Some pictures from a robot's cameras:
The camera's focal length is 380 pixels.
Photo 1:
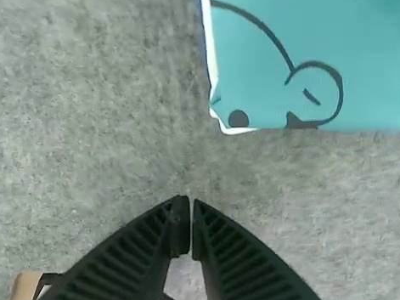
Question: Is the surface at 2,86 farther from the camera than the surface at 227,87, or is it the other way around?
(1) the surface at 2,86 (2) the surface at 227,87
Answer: (1)

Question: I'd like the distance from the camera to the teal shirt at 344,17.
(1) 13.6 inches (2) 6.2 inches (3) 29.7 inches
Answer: (2)

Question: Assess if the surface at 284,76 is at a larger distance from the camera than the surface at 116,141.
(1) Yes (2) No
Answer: (2)

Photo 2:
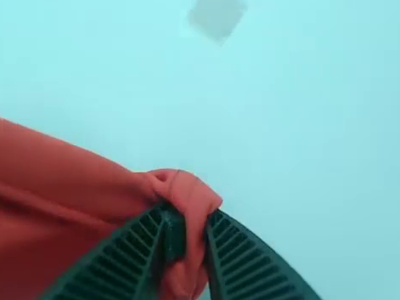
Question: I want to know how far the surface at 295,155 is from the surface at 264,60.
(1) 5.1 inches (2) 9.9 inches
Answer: (1)

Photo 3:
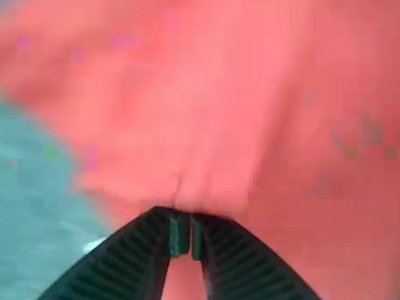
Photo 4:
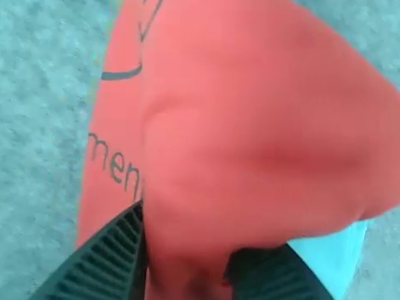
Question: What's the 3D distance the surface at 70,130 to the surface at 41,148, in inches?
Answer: 0.9 inches

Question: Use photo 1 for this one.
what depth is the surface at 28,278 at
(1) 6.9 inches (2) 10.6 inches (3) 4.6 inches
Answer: (2)

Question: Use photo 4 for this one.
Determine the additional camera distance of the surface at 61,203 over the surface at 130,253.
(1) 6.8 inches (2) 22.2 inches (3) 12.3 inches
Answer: (1)

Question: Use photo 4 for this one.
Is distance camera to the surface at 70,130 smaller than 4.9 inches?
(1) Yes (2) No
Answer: (2)

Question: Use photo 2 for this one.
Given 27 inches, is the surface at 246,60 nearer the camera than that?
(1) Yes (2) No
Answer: (1)

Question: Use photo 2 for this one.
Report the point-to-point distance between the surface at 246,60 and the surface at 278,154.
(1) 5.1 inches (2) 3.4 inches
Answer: (1)

